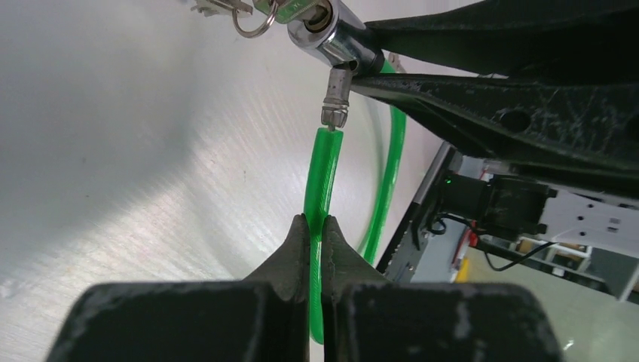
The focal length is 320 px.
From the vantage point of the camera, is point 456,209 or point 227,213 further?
point 456,209

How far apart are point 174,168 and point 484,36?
0.14 meters

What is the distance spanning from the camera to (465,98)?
0.391 ft

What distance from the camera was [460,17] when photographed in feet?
0.40

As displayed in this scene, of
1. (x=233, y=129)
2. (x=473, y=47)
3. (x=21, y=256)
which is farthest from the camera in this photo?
(x=233, y=129)

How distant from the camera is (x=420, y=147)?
0.40m

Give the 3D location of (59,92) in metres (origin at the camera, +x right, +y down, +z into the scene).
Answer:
(-0.084, -0.029, 0.103)

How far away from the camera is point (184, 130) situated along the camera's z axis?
142mm

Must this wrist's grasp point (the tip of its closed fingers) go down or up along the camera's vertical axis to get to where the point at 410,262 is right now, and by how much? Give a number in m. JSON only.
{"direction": "down", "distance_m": 0.102}

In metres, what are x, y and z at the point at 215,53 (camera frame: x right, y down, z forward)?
(-0.047, -0.057, 0.144)

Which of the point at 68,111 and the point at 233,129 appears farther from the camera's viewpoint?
the point at 233,129

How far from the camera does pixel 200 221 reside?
0.16 metres

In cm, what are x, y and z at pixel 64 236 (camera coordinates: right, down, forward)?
(-9.1, 1.9, 11.4)

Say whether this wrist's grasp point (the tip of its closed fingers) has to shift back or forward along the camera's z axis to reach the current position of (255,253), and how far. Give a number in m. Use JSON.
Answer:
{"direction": "forward", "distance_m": 0.051}

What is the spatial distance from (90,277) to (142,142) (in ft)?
0.18

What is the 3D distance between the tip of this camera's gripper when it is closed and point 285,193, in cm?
6.5

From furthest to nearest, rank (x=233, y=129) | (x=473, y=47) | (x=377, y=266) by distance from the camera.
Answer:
1. (x=377, y=266)
2. (x=233, y=129)
3. (x=473, y=47)

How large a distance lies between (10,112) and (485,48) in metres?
0.16

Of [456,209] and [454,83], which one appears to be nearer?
[454,83]

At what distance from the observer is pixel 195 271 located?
0.17 meters

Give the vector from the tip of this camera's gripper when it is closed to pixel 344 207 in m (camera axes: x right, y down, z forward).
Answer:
(0.022, 0.004, 0.132)

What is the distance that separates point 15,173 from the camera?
0.326 feet

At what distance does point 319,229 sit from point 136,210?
77 millimetres

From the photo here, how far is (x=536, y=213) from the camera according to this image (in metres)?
0.41

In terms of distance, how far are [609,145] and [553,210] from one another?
1.251ft

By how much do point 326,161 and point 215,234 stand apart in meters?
0.08

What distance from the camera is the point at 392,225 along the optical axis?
39.2cm
